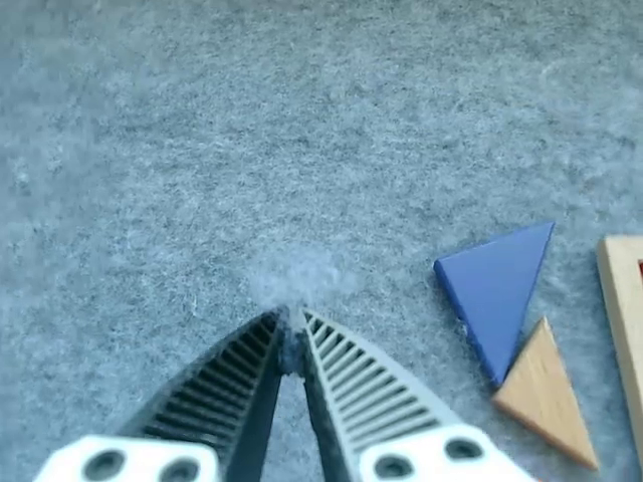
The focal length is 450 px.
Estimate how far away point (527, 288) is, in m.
0.156
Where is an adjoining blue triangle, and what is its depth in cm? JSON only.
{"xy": [487, 280], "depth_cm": 15.8}
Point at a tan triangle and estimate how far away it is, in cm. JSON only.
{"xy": [537, 392], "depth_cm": 14.2}
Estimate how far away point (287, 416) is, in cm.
15.4
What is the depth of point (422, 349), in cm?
15.9
